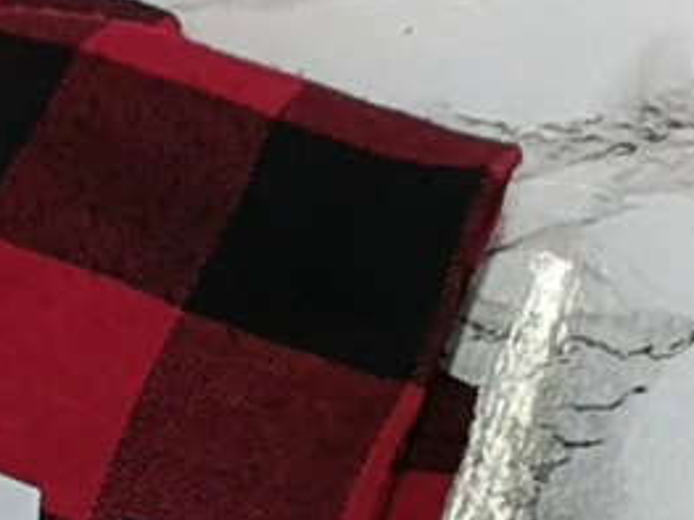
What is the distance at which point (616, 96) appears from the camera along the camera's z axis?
7.22 inches

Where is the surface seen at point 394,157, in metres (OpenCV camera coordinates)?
(0.008, -0.018, 0.155)

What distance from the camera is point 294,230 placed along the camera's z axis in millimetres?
150

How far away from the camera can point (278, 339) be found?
0.144 meters

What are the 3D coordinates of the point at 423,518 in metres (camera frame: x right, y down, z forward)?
(0.013, 0.044, 0.150)

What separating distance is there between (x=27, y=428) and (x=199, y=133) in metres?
0.057

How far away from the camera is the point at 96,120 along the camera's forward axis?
0.154m

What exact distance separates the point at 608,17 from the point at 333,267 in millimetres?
91

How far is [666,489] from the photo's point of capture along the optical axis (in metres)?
0.154

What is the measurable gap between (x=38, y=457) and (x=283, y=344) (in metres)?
0.044

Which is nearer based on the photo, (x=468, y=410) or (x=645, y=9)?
(x=468, y=410)

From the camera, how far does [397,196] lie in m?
0.153

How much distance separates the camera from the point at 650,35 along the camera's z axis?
188 millimetres

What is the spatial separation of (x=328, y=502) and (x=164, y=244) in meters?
0.050

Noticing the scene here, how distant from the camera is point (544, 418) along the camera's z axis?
0.162 meters

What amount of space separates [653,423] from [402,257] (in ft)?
0.186

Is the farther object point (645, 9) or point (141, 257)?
point (645, 9)

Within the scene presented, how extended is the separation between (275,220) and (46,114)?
46mm

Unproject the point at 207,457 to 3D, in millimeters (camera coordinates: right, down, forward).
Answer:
(-22, 30, 138)

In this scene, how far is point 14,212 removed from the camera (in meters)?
0.151
